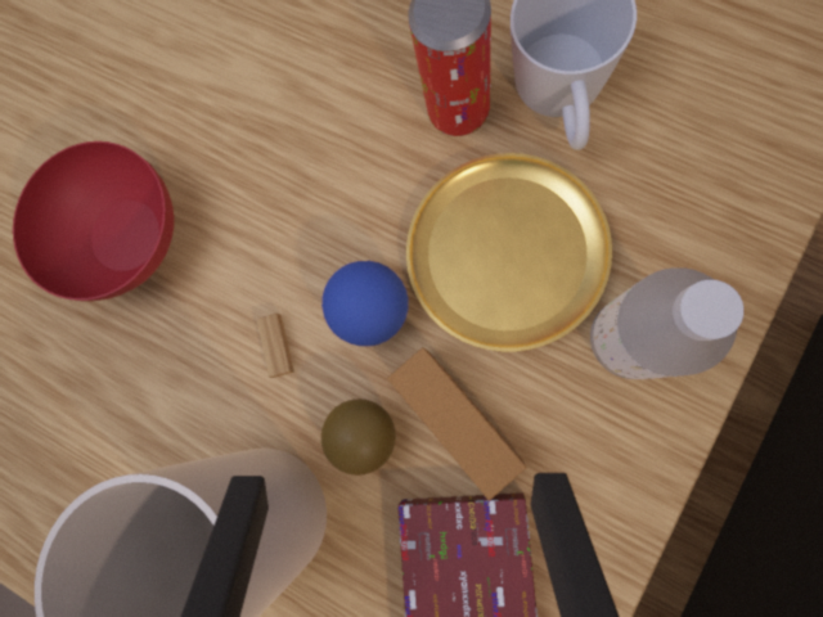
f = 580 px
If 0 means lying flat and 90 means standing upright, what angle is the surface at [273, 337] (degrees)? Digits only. 1
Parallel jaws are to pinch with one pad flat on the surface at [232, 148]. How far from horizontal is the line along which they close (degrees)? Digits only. 90
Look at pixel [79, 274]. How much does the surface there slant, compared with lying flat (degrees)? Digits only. 44
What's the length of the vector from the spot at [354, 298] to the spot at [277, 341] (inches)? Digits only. 3.8
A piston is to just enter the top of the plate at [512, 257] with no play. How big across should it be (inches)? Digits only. 6.2
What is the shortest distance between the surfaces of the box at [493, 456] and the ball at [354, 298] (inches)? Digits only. 0.9
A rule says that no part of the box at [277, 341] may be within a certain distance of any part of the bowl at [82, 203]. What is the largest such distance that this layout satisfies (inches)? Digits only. 3.5
